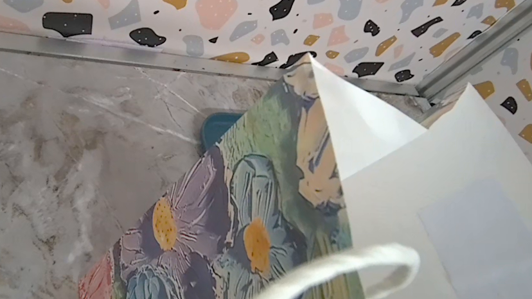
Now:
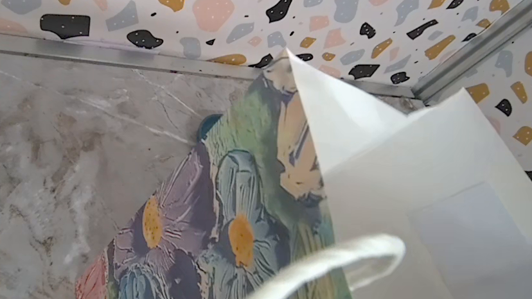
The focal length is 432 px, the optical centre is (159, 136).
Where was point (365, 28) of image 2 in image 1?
[369, 26]
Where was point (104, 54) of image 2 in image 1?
[107, 53]
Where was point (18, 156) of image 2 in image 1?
[21, 154]
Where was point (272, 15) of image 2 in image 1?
[276, 12]
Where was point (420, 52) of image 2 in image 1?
[425, 49]
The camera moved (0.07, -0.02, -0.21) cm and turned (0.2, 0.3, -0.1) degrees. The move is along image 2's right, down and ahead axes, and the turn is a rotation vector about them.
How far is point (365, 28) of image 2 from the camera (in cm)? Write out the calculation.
Same point in image 1: (369, 26)
Lens distortion: small, but non-square pixels can throw off triangulation
Estimated depth: about 62.4 cm
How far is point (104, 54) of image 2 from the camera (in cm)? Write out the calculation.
Same point in image 1: (107, 53)
Lens distortion: small, but non-square pixels can throw off triangulation
Estimated depth: about 49.8 cm
